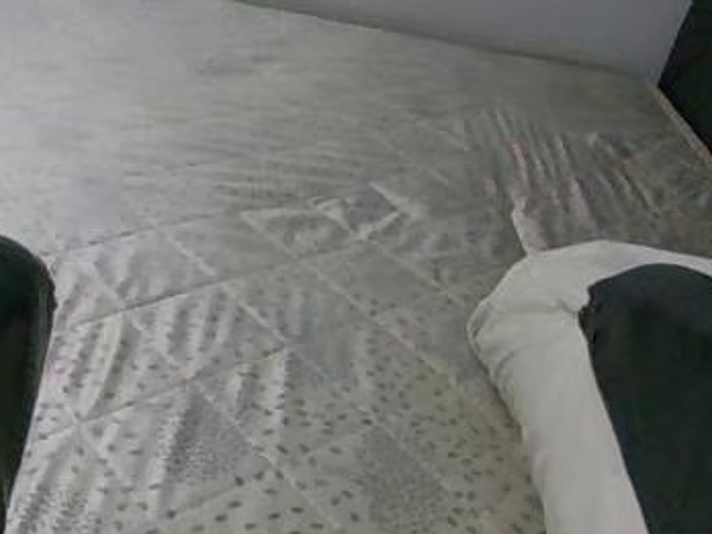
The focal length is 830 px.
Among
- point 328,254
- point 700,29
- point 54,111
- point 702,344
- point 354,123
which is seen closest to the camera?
point 702,344

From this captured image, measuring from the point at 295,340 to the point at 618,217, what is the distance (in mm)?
508

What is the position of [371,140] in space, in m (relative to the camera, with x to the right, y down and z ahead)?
(0.018, -0.162, 1.075)

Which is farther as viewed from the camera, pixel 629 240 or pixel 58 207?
pixel 629 240

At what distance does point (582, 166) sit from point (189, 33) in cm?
59.9

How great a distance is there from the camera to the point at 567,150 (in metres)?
1.17

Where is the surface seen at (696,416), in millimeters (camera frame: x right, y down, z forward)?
(33, 15, 88)

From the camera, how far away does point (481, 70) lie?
1.35m

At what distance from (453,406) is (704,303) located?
0.62m

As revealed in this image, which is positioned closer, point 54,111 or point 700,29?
point 54,111

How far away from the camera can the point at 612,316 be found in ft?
0.35

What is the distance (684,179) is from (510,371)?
624 mm

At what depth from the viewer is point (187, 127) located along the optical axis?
0.99 metres

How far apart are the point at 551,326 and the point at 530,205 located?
1.294 feet

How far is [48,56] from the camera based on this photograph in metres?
1.07

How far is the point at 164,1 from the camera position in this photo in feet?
4.37

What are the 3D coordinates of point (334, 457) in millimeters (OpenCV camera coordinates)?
(-17, 141, 622)

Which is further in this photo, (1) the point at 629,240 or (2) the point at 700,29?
(2) the point at 700,29

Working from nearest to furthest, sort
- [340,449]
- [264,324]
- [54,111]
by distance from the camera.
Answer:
[340,449]
[264,324]
[54,111]

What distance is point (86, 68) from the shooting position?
106.5 centimetres

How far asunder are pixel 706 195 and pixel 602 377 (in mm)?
1127

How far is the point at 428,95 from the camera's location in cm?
123.3

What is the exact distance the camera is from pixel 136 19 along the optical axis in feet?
4.08
